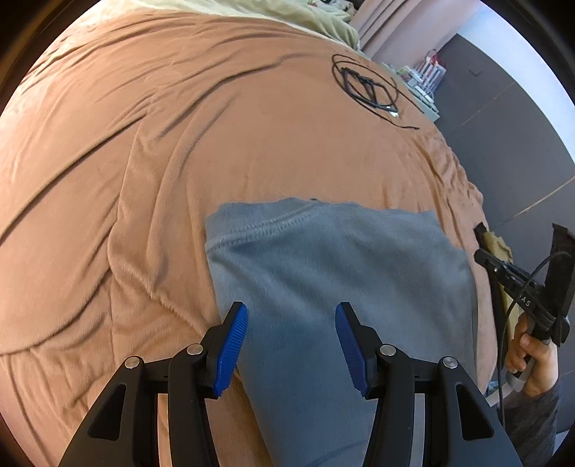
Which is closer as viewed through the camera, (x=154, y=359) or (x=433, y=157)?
(x=154, y=359)

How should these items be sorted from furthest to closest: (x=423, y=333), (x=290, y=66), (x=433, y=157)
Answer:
(x=433, y=157)
(x=290, y=66)
(x=423, y=333)

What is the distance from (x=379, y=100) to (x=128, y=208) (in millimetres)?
540

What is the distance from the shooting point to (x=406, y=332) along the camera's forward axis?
164 millimetres

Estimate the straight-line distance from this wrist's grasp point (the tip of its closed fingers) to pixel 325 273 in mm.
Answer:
34

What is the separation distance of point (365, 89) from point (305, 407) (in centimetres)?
58.4

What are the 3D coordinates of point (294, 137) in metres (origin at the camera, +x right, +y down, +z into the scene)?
(0.004, -0.125, 0.230)

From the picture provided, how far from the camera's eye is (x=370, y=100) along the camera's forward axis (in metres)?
0.399

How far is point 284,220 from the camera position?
0.471ft

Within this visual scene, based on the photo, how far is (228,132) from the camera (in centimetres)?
19.4

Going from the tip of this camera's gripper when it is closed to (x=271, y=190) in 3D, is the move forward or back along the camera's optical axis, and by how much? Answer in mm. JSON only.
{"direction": "forward", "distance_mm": 55}

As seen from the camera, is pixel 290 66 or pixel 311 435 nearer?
pixel 311 435

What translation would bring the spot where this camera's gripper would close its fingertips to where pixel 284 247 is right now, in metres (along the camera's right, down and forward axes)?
(-0.004, -0.035, 0.011)

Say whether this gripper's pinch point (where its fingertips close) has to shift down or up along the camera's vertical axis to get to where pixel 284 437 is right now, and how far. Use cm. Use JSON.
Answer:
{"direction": "down", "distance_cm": 8.0}

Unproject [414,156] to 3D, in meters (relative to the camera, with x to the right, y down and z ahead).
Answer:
(0.248, -0.183, 0.366)

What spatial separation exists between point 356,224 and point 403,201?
0.149 m

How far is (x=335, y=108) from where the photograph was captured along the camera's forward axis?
0.308 meters

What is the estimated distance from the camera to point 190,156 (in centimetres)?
16.6

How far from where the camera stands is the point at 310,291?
0.139 meters

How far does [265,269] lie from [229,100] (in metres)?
0.213

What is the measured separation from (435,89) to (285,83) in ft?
5.111

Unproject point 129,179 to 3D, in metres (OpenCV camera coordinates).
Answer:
(-0.129, -0.055, 0.137)

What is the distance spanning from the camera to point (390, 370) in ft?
0.199

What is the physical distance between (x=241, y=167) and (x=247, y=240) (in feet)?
0.277

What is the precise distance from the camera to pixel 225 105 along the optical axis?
0.682ft

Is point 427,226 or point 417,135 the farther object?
point 417,135

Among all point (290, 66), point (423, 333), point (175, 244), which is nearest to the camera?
point (175, 244)
